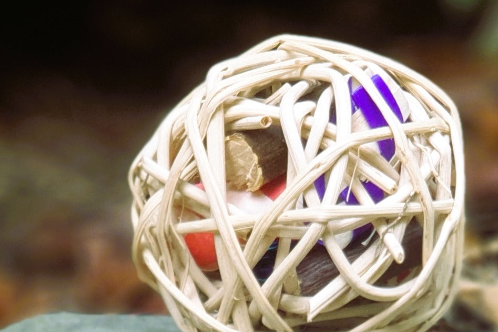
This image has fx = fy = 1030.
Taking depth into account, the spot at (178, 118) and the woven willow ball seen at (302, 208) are 4.1 cm apart.
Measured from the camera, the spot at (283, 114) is 22.4 cm away.
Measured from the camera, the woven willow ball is 22.1 cm away.
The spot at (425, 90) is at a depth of 24.3 cm.
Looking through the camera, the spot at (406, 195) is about 22.3 cm away.
